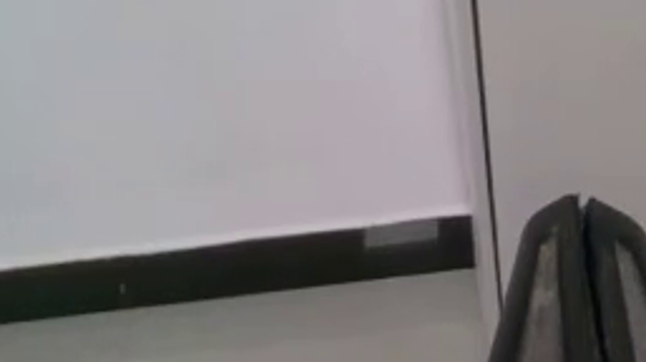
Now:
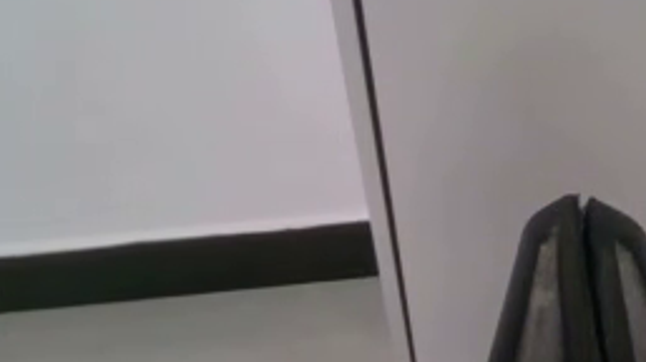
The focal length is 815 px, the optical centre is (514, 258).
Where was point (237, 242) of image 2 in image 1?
[334, 236]
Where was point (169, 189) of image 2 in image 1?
[279, 190]
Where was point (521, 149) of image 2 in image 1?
[600, 93]
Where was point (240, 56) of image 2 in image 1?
[344, 70]
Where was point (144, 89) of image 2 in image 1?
[265, 101]
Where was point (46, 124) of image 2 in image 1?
[183, 134]
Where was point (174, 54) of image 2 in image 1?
[292, 70]
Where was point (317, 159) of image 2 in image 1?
[404, 159]
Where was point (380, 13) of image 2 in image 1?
out of view
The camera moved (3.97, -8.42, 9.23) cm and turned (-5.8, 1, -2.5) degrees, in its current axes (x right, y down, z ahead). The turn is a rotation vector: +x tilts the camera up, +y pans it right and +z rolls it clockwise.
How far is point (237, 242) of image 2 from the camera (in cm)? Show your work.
Same point in image 1: (334, 236)
Lens distortion: small
Corrected for the turn = (334, 236) rotated by (5.8, -1, 2.5) degrees = (320, 144)
Parallax in y = 144 − 242 = -98 px
Pixels from centre = 144 − 258 = -114 px
Depth = (focal length × move down − pixels from centre × move ahead) / parallax = (815 × (-8.42) − (-114) × 9.23) / (-98) = (-6862.3 − (-1052.22)) / (-98) = -5810.08 / (-98) = 59.3 cm
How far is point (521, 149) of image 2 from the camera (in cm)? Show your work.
Same point in image 1: (600, 93)
Lens distortion: small
Corrected for the turn = (600, 93) rotated by (5.8, -1, 2.5) degrees = (597, 9)
Parallax in y = 9 − 149 = -140 px
Pixels from centre = 9 − 258 = -249 px
Depth = (focal length × move down − pixels from centre × move ahead) / parallax = (815 × (-8.42) − (-249) × 9.23) / (-140) = (-6862.3 − (-2298.27)) / (-140) = -4564.03 / (-140) = 32.6 cm
